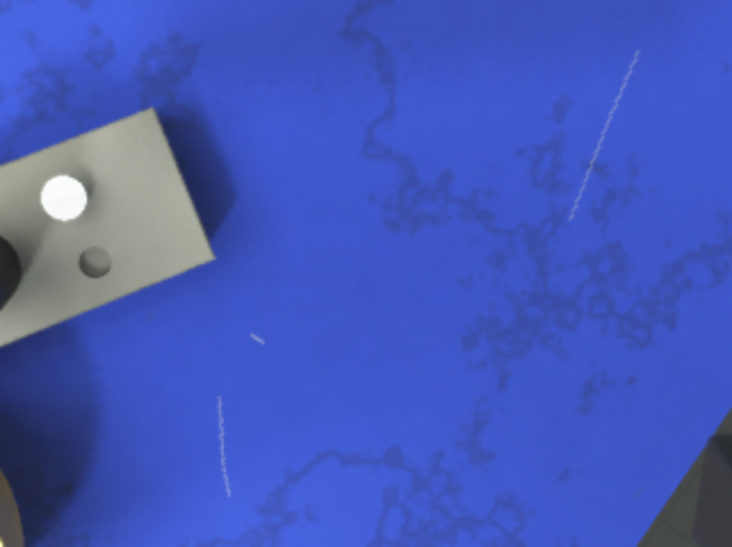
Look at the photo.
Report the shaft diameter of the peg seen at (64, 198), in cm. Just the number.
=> 1.0
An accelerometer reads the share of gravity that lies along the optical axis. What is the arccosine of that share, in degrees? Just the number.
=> 16
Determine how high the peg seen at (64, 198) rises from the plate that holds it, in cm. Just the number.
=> 0.6
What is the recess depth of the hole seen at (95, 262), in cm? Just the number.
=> 0.4
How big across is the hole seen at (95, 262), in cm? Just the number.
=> 0.8
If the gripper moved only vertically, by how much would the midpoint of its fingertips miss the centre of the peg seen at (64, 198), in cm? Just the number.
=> 4.7
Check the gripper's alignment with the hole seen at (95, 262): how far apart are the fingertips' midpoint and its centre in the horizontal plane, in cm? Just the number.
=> 3.5
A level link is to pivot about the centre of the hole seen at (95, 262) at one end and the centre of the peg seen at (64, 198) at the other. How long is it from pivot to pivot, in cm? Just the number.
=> 1.7
